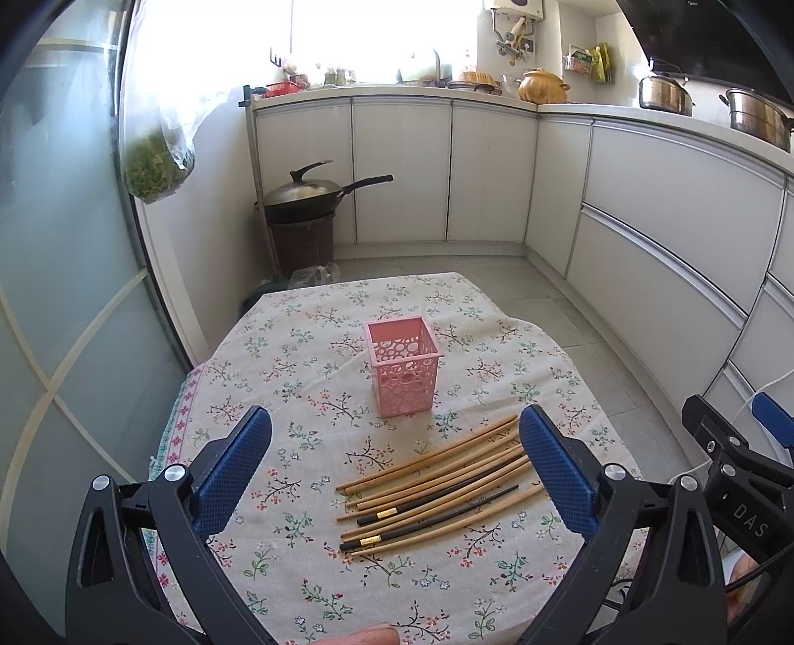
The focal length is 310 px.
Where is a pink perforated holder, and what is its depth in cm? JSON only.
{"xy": [403, 365], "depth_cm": 32.6}
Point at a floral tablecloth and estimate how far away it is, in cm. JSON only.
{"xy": [298, 357], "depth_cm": 46.6}
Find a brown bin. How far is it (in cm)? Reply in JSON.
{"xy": [304, 245], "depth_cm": 103.4}
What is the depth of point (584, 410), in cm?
36.5
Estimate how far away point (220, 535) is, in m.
0.226
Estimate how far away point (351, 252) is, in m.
1.366
